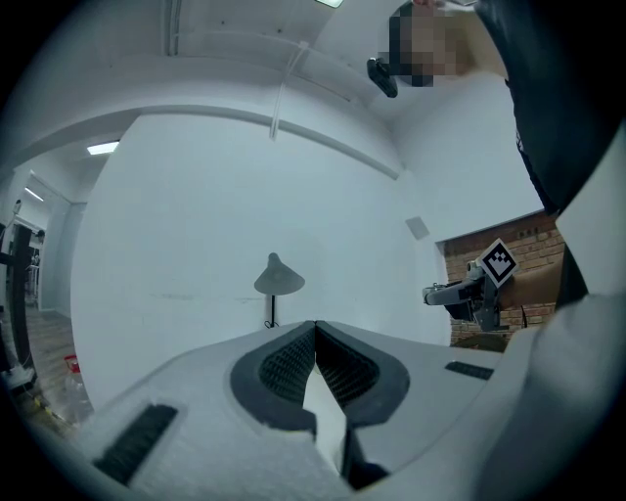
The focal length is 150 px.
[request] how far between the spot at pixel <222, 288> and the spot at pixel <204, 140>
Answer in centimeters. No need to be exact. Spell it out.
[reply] eighty centimetres
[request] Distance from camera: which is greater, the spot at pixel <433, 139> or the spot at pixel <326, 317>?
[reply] the spot at pixel <433, 139>
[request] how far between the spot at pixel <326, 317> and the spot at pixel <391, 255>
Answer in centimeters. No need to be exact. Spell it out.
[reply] sixty-seven centimetres
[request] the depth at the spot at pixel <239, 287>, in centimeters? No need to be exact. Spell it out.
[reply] fifty-six centimetres
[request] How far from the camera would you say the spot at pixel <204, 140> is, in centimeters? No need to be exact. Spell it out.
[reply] sixty centimetres
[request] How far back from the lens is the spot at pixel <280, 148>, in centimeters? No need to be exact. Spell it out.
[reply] seventy-nine centimetres
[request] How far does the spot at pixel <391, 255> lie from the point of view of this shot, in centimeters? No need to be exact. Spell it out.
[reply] one hundred one centimetres
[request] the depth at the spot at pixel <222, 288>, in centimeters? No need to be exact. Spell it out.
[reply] fifty-three centimetres
